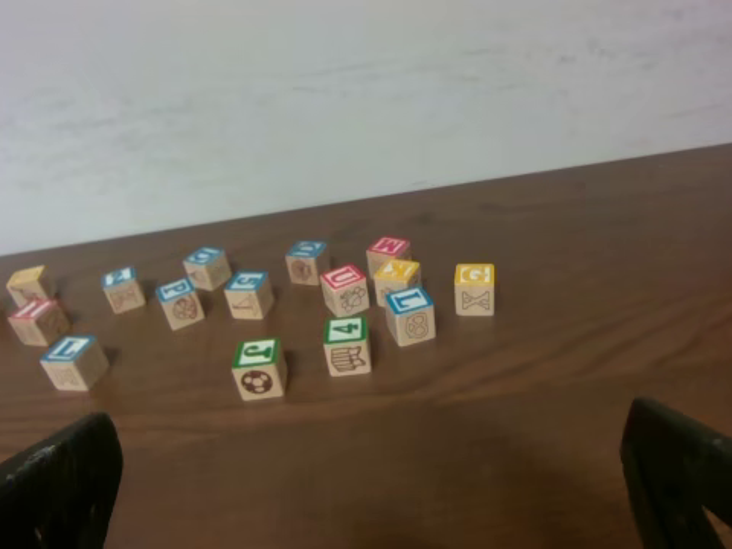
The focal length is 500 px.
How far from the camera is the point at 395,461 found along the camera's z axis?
28.8cm

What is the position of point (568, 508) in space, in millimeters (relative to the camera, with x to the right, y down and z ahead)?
(103, 119, 251)

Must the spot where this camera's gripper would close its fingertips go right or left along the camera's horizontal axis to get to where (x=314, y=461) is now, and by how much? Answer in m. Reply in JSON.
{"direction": "left", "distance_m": 0.029}

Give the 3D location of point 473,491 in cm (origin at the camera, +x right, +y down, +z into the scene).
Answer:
(5.8, 11.7, 26.6)

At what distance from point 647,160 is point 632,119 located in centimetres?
5.5

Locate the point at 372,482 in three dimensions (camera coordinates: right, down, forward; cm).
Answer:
(0.4, 11.7, 27.8)

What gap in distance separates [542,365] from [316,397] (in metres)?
0.157

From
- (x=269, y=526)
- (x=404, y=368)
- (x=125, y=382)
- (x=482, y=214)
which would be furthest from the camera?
(x=482, y=214)

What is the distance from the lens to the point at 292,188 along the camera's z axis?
1.994 feet

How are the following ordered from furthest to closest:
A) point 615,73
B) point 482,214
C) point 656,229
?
point 615,73, point 482,214, point 656,229

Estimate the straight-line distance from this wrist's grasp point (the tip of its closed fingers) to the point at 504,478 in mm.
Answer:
207

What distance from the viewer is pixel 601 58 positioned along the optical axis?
0.573m

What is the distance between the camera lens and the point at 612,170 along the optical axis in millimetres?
611

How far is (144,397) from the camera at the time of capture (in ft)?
1.192

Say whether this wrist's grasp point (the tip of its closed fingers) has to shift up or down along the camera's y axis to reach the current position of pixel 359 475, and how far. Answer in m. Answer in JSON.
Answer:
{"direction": "down", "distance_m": 0.081}

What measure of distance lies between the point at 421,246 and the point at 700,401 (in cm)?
27.2

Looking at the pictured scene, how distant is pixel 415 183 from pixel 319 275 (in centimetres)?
22.8

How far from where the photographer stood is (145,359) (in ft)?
1.314

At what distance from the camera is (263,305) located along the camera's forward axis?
1.391 ft

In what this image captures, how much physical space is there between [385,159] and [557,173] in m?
0.218

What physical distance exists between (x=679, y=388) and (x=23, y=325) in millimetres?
506

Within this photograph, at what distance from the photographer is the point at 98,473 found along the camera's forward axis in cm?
8.5

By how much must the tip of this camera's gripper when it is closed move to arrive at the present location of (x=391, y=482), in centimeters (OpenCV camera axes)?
(1.5, 8.2, 18.2)

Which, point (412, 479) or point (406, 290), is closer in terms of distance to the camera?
point (412, 479)

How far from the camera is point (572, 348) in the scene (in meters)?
0.350

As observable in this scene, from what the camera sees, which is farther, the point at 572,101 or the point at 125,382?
the point at 572,101

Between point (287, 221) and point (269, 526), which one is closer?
point (269, 526)
